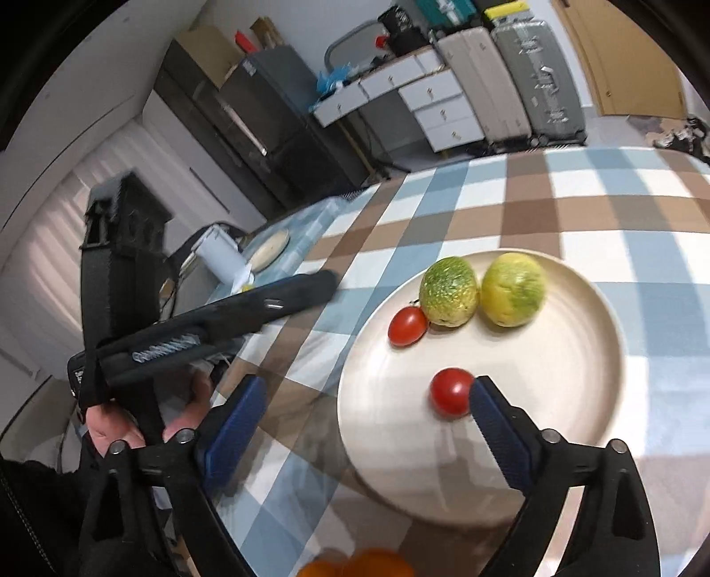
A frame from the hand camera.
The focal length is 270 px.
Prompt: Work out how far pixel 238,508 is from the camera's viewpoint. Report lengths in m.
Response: ~0.197 m

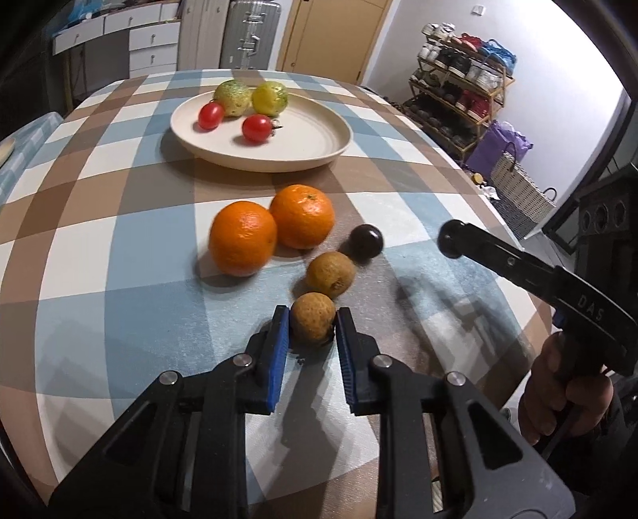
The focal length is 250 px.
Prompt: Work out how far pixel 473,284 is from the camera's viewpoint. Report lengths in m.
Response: ~0.214 m

